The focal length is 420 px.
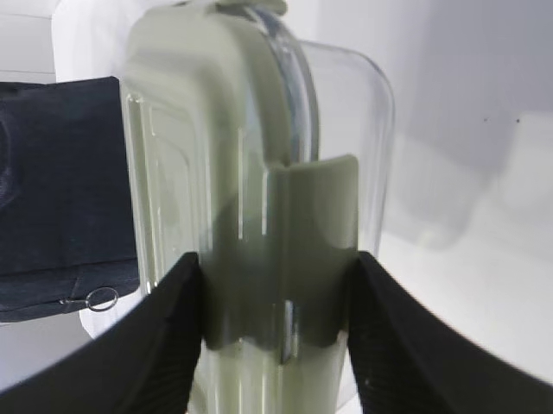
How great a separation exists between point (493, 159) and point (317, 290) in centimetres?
10.5

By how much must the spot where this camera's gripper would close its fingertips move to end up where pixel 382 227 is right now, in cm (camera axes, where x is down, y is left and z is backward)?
(-0.8, -5.2, -8.8)

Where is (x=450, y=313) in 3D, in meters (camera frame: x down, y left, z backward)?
(0.053, -0.075, -0.185)

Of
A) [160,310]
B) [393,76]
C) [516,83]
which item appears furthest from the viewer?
[393,76]

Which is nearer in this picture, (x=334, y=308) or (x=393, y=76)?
(x=334, y=308)

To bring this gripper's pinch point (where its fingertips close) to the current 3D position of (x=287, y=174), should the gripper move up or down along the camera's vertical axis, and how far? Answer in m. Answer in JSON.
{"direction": "up", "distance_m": 0.029}

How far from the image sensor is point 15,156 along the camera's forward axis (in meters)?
0.36

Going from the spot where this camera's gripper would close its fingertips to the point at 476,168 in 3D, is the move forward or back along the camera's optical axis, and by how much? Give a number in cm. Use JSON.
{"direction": "forward", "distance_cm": 4.6}

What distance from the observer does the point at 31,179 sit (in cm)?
36.8

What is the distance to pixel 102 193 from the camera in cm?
40.2

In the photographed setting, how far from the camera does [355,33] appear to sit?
0.678 ft

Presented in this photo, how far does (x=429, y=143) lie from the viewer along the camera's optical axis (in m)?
0.18

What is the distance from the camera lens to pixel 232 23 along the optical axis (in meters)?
0.09

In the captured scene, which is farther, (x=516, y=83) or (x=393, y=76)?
(x=393, y=76)

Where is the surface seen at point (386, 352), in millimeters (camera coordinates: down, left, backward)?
(30, -20, -80)

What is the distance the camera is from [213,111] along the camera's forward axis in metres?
0.09

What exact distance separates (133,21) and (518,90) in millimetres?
402

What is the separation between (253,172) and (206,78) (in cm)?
2.3

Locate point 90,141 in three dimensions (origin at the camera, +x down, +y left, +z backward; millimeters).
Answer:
(-49, 183, -414)

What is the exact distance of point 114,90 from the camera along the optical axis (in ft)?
1.54

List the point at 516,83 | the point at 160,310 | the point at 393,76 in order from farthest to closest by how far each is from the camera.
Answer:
the point at 393,76 → the point at 516,83 → the point at 160,310

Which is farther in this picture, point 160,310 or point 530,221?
point 530,221

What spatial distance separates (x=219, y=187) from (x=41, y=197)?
1.114 feet

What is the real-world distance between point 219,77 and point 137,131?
0.06 meters

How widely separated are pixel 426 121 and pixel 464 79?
0.02 m

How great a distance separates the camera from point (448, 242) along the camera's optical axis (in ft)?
0.60

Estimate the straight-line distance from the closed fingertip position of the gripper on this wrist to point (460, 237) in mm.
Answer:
95
